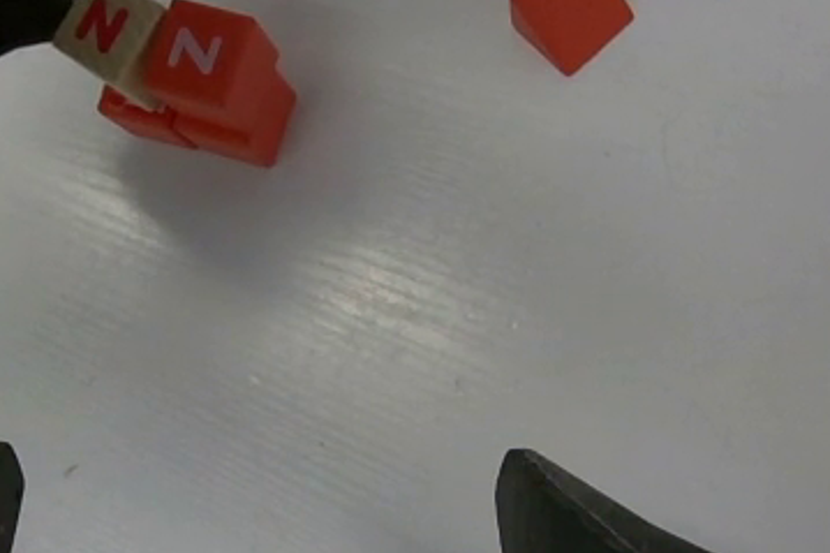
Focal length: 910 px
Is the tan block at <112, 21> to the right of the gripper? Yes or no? No.
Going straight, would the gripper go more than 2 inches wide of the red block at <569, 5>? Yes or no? Yes.
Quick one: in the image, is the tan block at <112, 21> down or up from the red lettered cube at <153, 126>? up
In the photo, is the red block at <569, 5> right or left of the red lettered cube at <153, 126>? right
